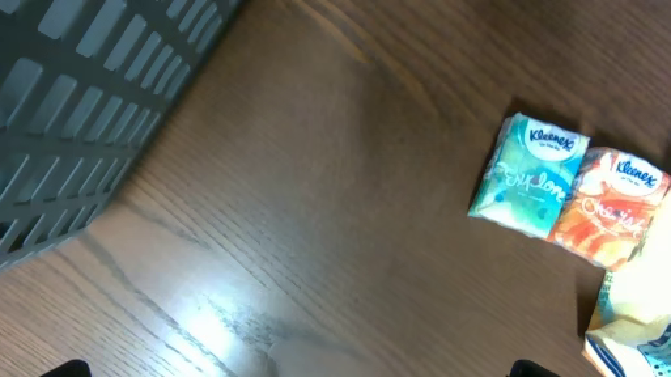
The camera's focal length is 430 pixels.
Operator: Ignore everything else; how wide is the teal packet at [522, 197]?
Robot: about 55 mm
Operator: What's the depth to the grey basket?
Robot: about 152 mm
